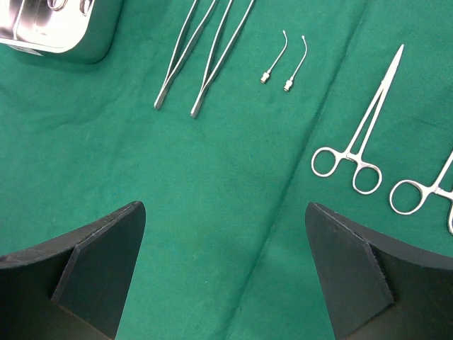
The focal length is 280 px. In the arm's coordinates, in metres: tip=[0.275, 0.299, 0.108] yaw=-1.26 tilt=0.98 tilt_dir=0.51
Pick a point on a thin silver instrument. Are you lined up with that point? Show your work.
Thin silver instrument: pixel (347, 155)
Where the gripper would land if it went straight down: (253, 199)
Offset right in the picture ≈ 0.079 m
Offset up in the picture ≈ 0.037 m
Picture right, in the arm's axes = (cos(yaw), sin(yaw)) = (cos(-1.26), sin(-1.26)) = (0.306, -0.952)
Picture up, in the arm's axes = (-sin(yaw), cos(yaw)) = (0.952, 0.306)
Move = offset right · picture right + offset up · picture up = 0.079 · (0.306, -0.952) + 0.037 · (0.952, 0.306) = (0.059, -0.064) m
New position = tip + move = (0.275, 0.299) + (0.059, -0.064) = (0.334, 0.235) m
Length of the move = √(0.059² + (-0.064)²) = 0.087 m
Lined up (within 0.02 m)? 0.087 ≥ 0.02, so no
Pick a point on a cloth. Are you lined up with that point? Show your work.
Cloth: pixel (225, 183)
Where the gripper would land if it went straight down: (253, 199)
Offset right in the picture ≈ -0.026 m
Offset up in the picture ≈ 0.014 m
Picture right, in the arm's axes = (cos(yaw), sin(yaw)) = (cos(-1.26), sin(-1.26)) = (0.306, -0.952)
Picture up, in the arm's axes = (-sin(yaw), cos(yaw)) = (0.952, 0.306)
Move = offset right · picture right + offset up · picture up = -0.026 · (0.306, -0.952) + 0.014 · (0.952, 0.306) = (0.005, 0.029) m
New position = tip + move = (0.275, 0.299) + (0.005, 0.029) = (0.280, 0.328) m
Length of the move = √(0.005² + 0.029²) = 0.029 m
Lined up (within 0.02 m)? 0.029 ≥ 0.02, so no
